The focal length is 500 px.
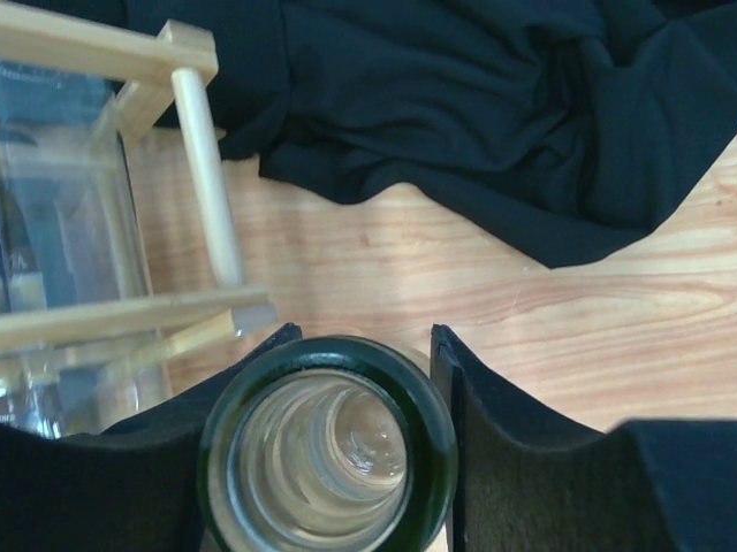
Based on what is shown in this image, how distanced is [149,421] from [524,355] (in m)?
0.31

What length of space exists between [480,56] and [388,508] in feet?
0.99

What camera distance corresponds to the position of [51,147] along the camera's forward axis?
9.15 inches

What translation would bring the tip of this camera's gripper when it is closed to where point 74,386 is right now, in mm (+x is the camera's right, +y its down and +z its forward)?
(-120, 27, 57)

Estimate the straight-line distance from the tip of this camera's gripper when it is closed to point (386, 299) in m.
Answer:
0.21

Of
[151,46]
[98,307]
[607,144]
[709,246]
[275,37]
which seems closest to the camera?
[98,307]

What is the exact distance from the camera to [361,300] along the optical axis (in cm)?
35.7

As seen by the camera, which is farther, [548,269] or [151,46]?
[548,269]

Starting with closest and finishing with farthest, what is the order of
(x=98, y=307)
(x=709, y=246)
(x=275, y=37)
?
(x=98, y=307) → (x=275, y=37) → (x=709, y=246)

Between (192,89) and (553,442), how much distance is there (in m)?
0.20

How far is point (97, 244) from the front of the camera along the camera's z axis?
0.23 meters

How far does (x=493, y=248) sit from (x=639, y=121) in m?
0.12

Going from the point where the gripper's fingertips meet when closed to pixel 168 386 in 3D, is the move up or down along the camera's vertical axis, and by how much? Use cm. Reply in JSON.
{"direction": "down", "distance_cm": 3.1}

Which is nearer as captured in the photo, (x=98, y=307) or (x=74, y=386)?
(x=98, y=307)

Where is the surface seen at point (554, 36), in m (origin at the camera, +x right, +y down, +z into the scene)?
(0.113, -0.146, 0.294)

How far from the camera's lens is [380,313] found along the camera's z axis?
1.166 feet

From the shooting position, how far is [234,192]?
37.0 cm

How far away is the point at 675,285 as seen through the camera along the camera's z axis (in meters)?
0.35

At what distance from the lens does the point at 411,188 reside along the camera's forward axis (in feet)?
1.20

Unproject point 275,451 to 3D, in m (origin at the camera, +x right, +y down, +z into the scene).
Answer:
(-0.017, 0.032, 0.091)

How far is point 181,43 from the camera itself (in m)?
0.20

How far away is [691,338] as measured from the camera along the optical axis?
345 millimetres

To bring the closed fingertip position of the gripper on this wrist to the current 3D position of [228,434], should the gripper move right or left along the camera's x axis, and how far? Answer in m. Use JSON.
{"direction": "left", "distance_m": 0.023}

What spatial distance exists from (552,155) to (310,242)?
6.96 inches

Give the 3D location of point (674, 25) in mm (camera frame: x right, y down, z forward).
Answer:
(182, -149, 284)

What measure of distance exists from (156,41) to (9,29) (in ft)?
0.16

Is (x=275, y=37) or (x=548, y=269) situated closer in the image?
(x=275, y=37)
